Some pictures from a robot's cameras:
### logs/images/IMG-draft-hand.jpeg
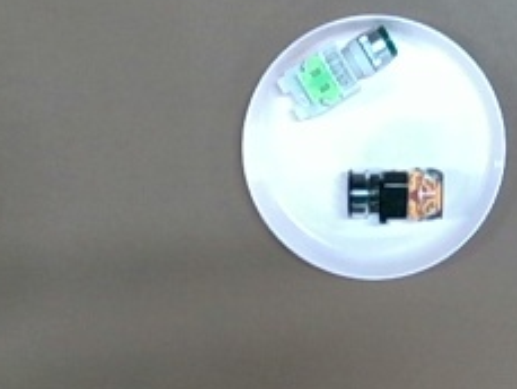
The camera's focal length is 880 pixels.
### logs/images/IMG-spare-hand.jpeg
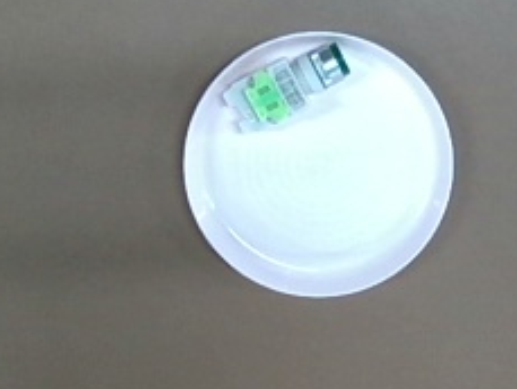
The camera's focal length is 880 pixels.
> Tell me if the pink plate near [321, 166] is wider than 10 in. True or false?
False
